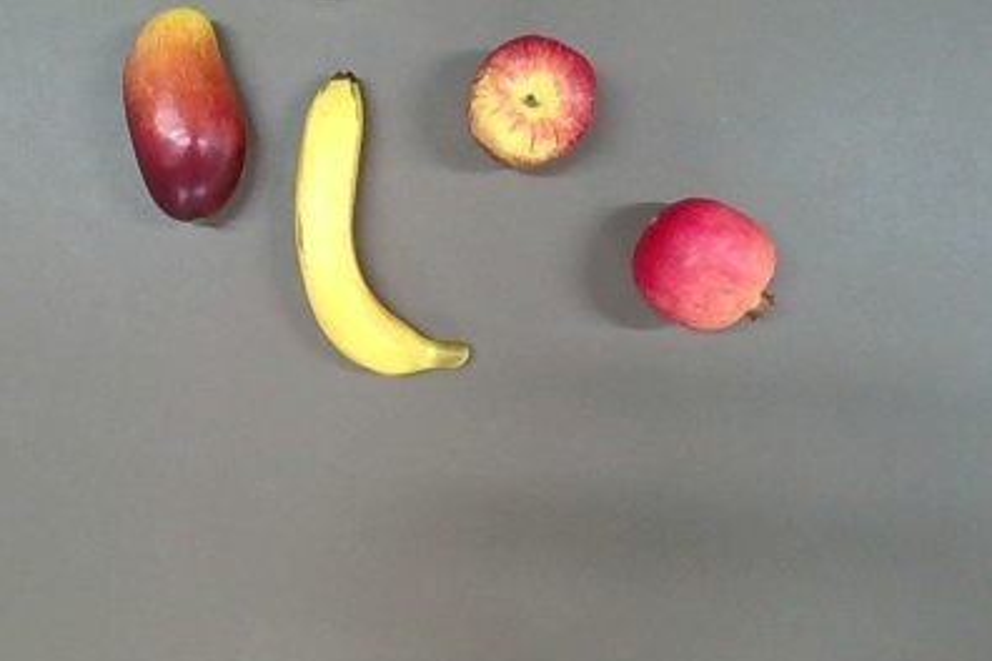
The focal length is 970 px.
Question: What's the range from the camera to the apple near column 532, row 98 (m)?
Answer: 0.542 meters

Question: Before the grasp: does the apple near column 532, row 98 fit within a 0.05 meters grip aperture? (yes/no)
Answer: No

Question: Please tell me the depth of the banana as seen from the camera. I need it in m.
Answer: 0.595 meters

